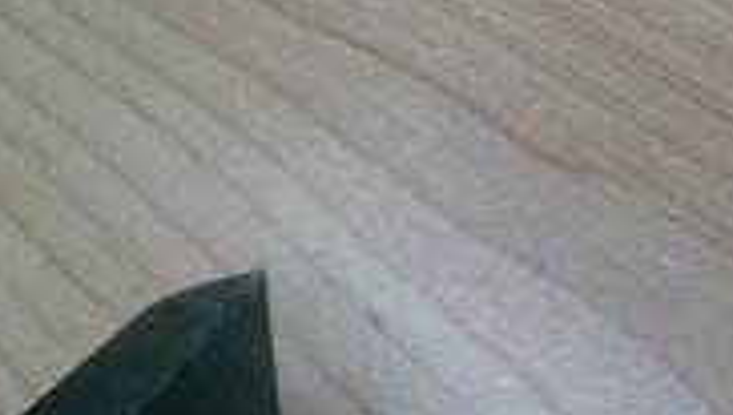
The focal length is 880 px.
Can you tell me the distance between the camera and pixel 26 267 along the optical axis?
0.125 m

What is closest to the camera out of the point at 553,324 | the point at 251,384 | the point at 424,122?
the point at 251,384

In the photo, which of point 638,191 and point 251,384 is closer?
point 251,384

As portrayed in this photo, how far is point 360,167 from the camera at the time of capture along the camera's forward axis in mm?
124

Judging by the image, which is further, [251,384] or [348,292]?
[348,292]

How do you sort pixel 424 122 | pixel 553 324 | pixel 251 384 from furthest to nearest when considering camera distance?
1. pixel 424 122
2. pixel 553 324
3. pixel 251 384

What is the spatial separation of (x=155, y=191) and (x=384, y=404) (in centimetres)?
4.6

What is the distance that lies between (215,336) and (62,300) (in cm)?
5.0

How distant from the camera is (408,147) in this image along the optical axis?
0.124m

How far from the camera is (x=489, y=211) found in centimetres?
11.6

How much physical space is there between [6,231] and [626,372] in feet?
0.276

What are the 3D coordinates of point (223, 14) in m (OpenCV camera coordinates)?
(-0.021, -0.029, 0.145)

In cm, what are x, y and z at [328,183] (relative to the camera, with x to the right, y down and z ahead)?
(-0.5, -0.3, 12.3)

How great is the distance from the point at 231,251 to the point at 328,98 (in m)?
0.027

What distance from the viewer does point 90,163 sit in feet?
0.435

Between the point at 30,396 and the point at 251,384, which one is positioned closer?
the point at 251,384

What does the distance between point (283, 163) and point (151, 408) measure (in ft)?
0.204

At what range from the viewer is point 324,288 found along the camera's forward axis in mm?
115

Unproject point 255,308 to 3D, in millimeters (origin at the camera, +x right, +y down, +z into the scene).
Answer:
(-10, 9, 85)

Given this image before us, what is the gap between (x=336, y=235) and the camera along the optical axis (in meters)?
0.119

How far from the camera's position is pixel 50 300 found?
0.121 m

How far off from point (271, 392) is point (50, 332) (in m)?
0.042

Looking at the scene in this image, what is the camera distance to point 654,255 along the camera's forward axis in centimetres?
10.8
